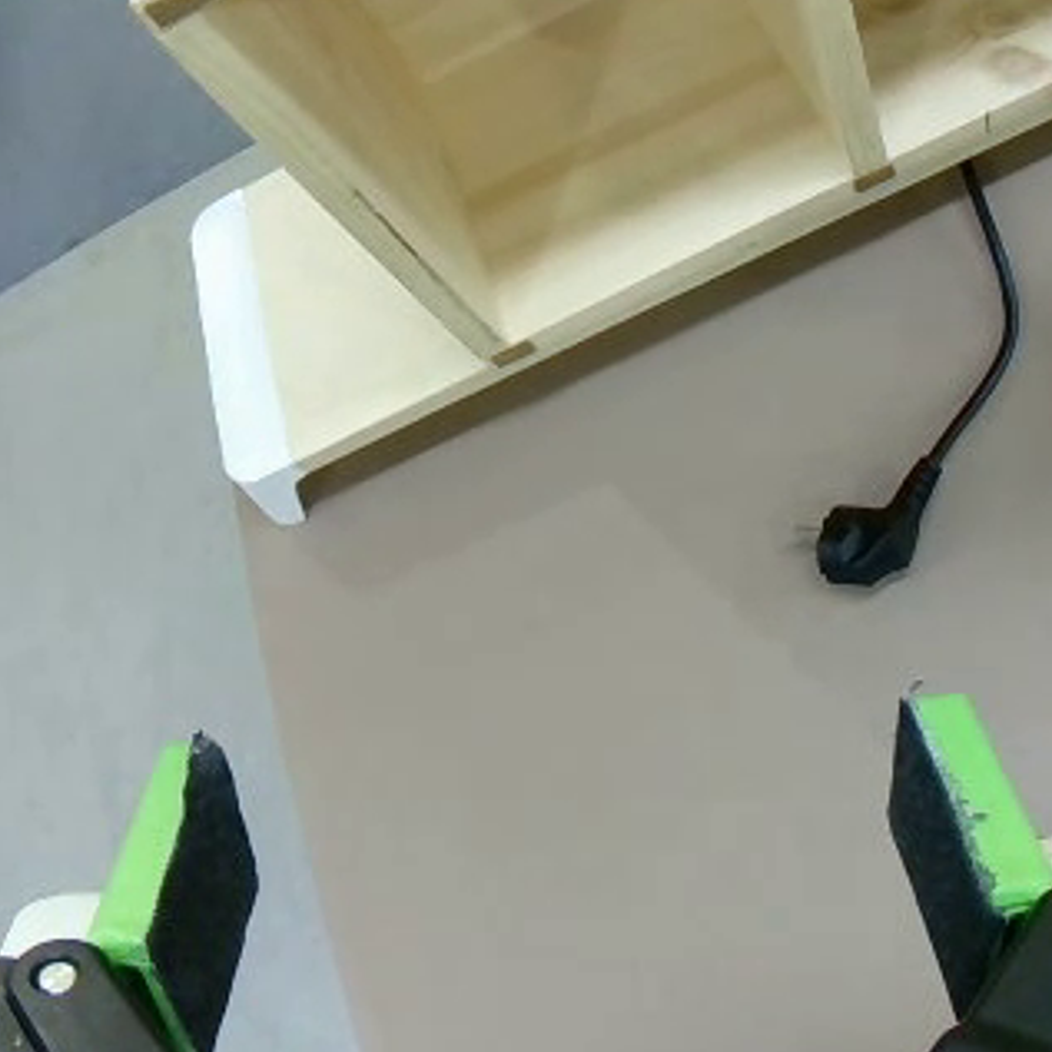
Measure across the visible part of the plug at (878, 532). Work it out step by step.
Real size ≈ 5.7 cm
Edge pixels: (818, 566), (928, 505)
Size in pixels = √((928 - 818)² + (566 - 505)²) = 126 px
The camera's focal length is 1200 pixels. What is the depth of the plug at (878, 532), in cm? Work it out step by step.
Distance = focal length · real size / size in pixels = 1200 · 5.7 / 126 = 54.3 cm
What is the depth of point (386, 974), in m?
0.540
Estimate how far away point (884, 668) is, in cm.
52.7
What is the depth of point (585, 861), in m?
0.534
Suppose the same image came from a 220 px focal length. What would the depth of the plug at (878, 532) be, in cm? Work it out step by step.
Distance = focal length · real size / size in pixels = 220 · 5.7 / 126 = 10.0 cm
